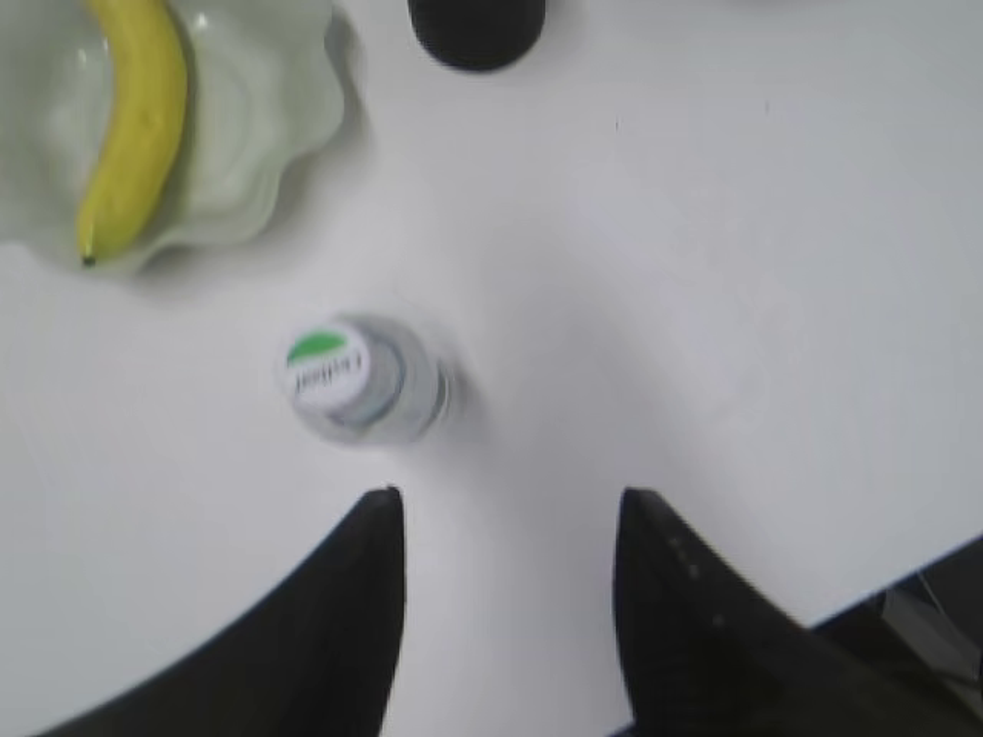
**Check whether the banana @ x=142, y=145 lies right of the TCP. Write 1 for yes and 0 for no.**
0

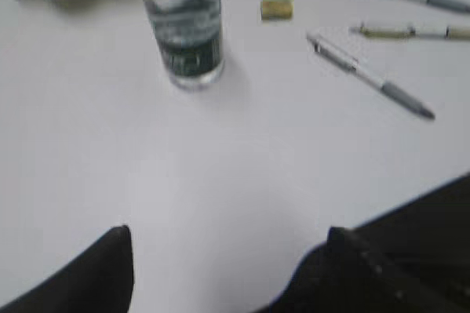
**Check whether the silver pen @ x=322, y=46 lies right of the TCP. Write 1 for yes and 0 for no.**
1

